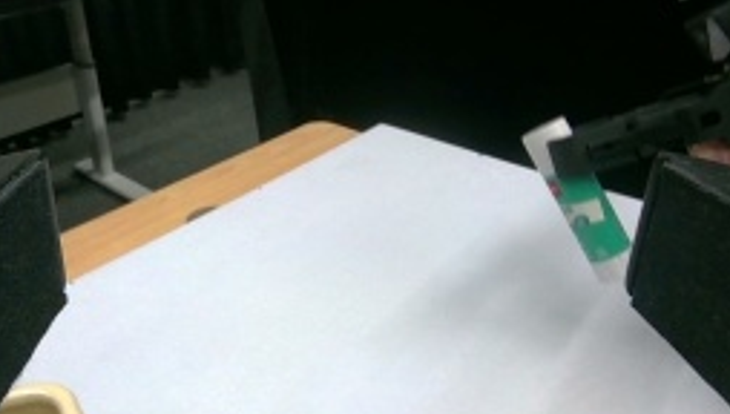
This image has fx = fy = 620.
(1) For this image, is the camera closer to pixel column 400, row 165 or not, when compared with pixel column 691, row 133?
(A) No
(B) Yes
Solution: A
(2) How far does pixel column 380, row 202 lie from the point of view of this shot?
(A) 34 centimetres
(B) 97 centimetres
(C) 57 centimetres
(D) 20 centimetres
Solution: C
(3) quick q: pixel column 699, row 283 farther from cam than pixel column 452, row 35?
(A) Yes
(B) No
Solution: B
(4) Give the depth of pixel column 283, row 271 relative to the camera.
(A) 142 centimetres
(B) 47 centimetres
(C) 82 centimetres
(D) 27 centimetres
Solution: B
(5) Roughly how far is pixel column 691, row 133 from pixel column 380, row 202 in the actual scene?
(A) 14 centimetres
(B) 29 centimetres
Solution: B
